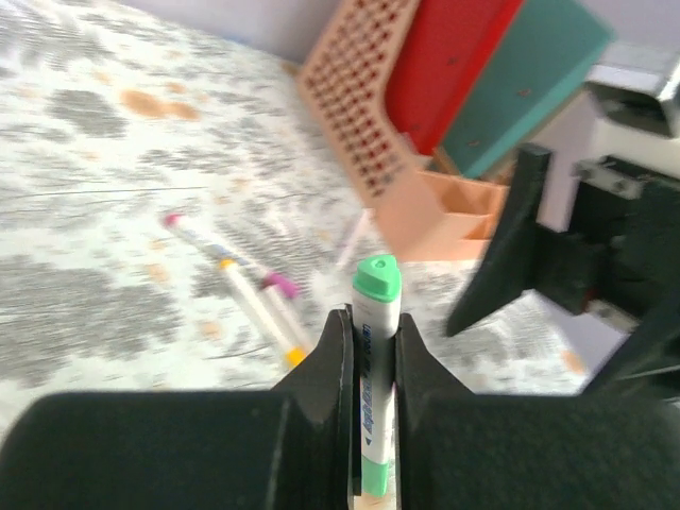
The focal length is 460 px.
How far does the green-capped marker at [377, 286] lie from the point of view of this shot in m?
0.112 m.
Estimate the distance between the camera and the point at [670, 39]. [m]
0.597 m.
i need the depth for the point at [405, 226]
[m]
0.525 m.
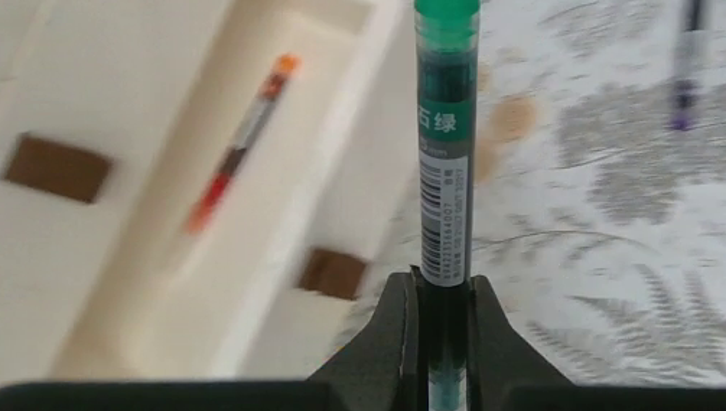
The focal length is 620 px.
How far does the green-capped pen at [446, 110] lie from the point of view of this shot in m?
0.092 m.
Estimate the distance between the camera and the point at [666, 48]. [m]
0.348 m.
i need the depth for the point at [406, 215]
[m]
0.409 m.
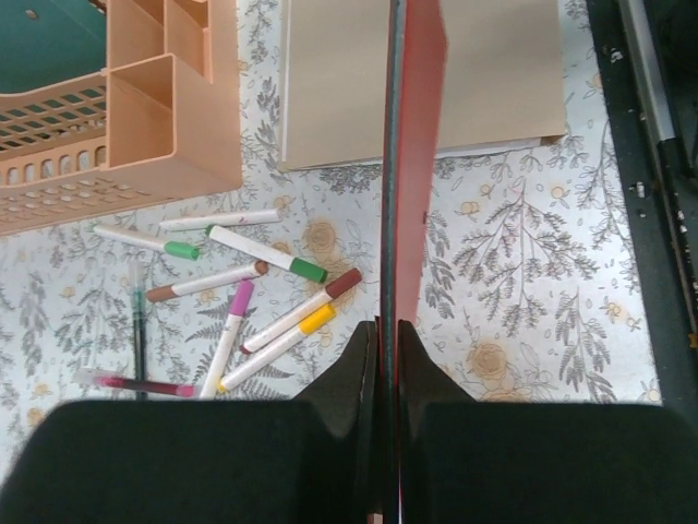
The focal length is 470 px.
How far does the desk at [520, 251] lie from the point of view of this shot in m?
0.348 m.
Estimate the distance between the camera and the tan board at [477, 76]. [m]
0.362 m.
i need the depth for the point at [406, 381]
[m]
0.092 m.
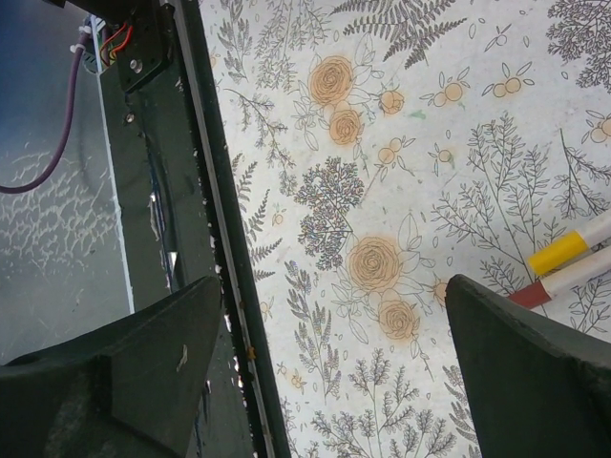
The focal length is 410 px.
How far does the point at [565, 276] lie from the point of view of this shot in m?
0.215 m.
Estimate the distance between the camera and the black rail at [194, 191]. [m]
0.396 m.
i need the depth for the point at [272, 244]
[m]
0.342 m.
